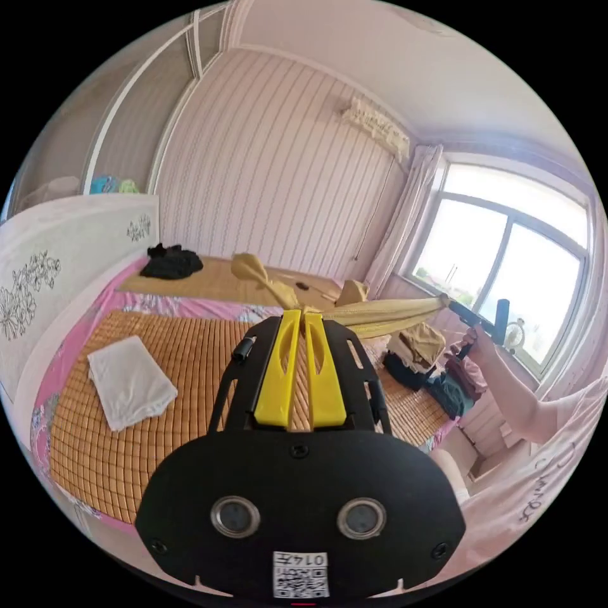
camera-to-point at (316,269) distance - 2.12 m
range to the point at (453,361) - 0.75 m
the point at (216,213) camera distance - 1.42 m
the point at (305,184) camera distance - 1.57 m
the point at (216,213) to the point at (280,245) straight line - 0.74 m
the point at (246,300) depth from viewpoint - 1.06 m
